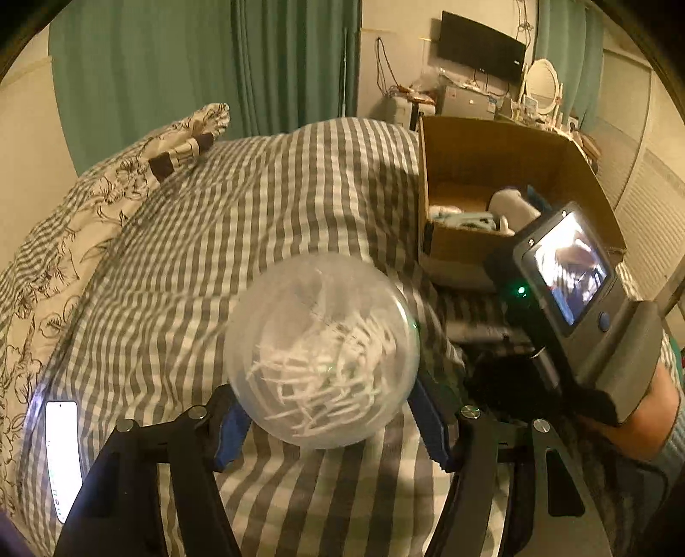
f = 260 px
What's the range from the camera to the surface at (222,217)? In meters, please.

0.293

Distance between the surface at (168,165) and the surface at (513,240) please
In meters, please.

0.443

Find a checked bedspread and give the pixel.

(266,189)

